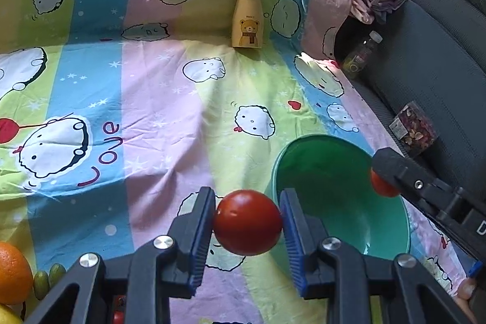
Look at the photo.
The green bowl is at a depth of 357 millimeters.
In reality, the red tomato at (248,220) is 29 millimeters wide.
The actual distance between the green bowl at (326,170) and the cartoon-print sheet at (85,90) is close to 377 millimeters.
The picture puts the red tomato at (248,220) at a depth of 97 millimeters.
The cartoon-print sheet has a depth from the camera of 313 millimeters.
